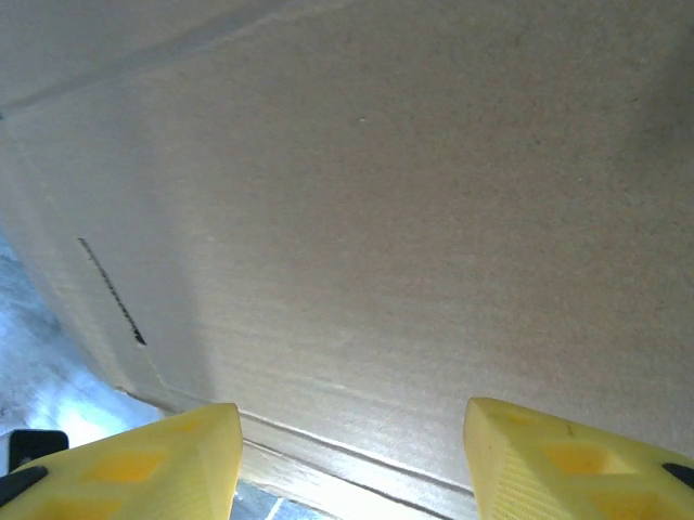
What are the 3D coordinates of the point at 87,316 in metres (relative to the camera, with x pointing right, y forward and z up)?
(-0.151, 0.243, -0.033)

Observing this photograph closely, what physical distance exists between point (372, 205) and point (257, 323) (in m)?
0.075

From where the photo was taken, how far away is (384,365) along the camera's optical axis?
0.426 ft

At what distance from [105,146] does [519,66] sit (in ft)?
0.444

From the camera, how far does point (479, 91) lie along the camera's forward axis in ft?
0.250

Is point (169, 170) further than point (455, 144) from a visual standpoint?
Yes

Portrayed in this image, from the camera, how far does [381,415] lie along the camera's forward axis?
0.473 ft

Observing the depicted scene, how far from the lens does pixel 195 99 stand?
113 millimetres

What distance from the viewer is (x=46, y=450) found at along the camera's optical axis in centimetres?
25.4

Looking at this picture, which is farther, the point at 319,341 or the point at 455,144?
the point at 319,341

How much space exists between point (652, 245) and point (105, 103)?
0.496 ft

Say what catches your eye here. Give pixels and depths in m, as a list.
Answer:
- paper box (380, 195): 0.099 m

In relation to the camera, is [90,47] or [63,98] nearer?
[90,47]

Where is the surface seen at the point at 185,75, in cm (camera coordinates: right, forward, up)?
(-4.3, 11.0, 4.9)

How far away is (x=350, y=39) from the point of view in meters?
0.083

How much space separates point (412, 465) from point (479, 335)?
2.84 inches

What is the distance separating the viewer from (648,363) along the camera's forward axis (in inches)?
3.41

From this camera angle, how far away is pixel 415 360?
0.122m
